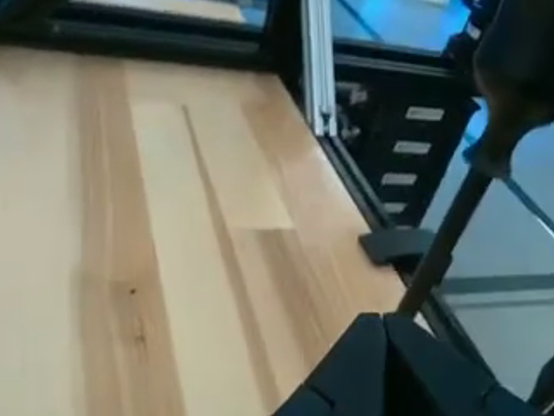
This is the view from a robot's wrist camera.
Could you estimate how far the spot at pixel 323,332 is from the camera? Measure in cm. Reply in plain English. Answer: The camera sees the spot at pixel 323,332 at a depth of 29.3cm.
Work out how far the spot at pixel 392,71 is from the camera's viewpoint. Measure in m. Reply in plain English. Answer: Measured from the camera, the spot at pixel 392,71 is 0.574m away.
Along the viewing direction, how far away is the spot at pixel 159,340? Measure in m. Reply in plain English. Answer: The camera is separated from the spot at pixel 159,340 by 0.269m.
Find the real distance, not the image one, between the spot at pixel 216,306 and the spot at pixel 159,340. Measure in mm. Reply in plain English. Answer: The actual distance between the spot at pixel 216,306 and the spot at pixel 159,340 is close to 37mm.
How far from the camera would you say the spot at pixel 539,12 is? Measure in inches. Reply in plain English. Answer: Seen from the camera, the spot at pixel 539,12 lies at a depth of 4.1in.
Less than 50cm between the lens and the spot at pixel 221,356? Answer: yes
